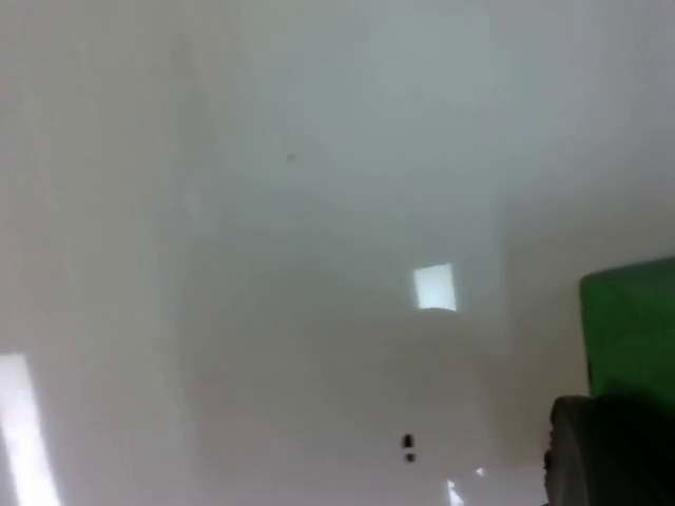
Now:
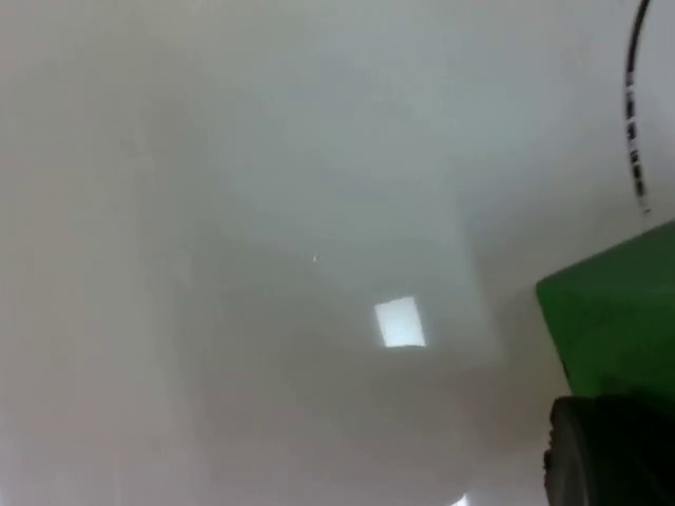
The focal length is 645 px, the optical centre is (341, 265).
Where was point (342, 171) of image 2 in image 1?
out of view
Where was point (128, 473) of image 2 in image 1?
[490, 423]
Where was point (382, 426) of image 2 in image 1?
out of view
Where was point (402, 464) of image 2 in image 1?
out of view
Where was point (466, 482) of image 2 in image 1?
out of view
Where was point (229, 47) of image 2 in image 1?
[621, 29]
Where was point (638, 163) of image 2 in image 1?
out of view
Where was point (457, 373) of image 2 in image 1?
out of view
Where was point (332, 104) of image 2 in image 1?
out of view
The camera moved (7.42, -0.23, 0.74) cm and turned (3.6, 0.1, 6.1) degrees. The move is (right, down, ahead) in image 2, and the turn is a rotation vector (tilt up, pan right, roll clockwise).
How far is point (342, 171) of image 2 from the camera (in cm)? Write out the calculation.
Same point in image 1: out of view, so can't triangulate
Depth ~ 13.3 cm
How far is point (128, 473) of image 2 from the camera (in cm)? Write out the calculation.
Same point in image 1: (490, 423)
Lens distortion: small
Without the rotation = (490, 423) rotated by (-3.6, -0.1, -6.1) degrees = (510, 449)
Parallax in x = 510 - 128 = 382 px
Pixels from centre = 510 - 341 = 169 px
Depth = (focal length * move right - pixels from centre * move ahead) / parallax = (645 * 7.42 - 169 * 0.74) / 382 = (4785.9 - 125.06) / 382 = 4660.84 / 382 = 12.2 cm
